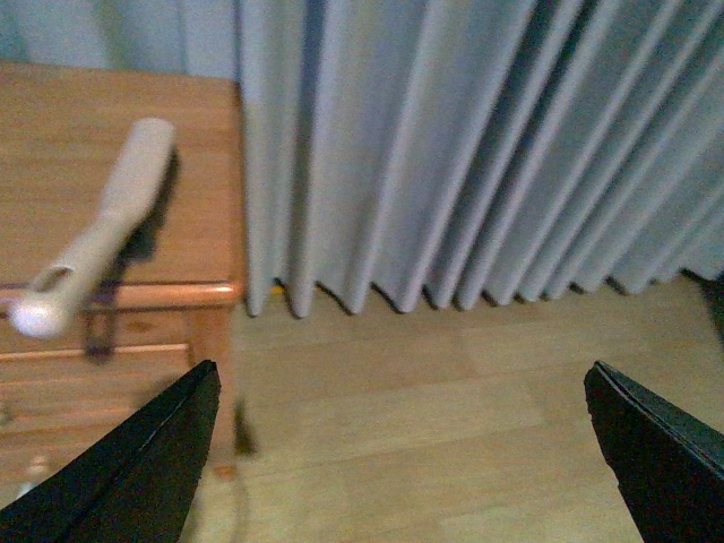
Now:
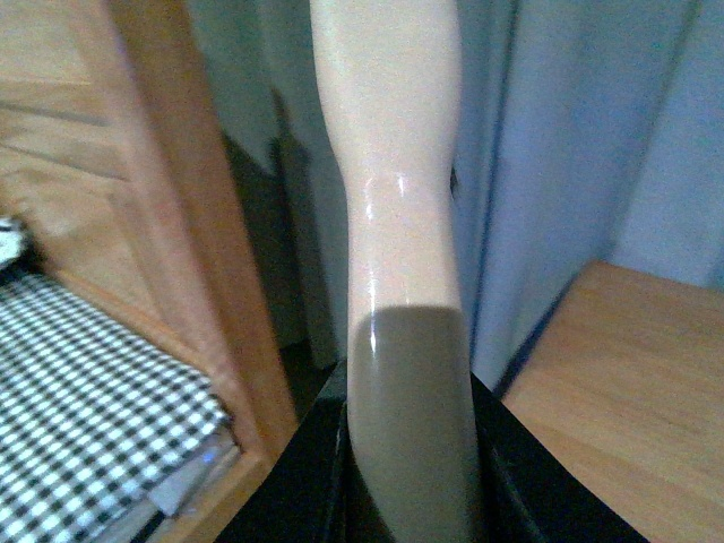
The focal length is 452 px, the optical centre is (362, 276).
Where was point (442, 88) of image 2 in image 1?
moved
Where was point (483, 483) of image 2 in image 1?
on the gripper
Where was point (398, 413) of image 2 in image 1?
moved
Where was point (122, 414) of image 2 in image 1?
out of view
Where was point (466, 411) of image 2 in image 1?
on the gripper
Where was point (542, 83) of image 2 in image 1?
out of view
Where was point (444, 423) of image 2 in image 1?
moved
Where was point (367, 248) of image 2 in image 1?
moved
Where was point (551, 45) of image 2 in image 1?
out of view
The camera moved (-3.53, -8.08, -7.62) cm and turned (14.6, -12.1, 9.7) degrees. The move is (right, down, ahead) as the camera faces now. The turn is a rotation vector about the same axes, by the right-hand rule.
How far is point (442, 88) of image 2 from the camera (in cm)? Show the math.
In image 1: it moved, so can't triangulate
Depth by eye: about 9.9 cm
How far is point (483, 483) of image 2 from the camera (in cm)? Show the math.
In image 1: it moves with the camera, so can't triangulate
Depth by eye: about 7.3 cm
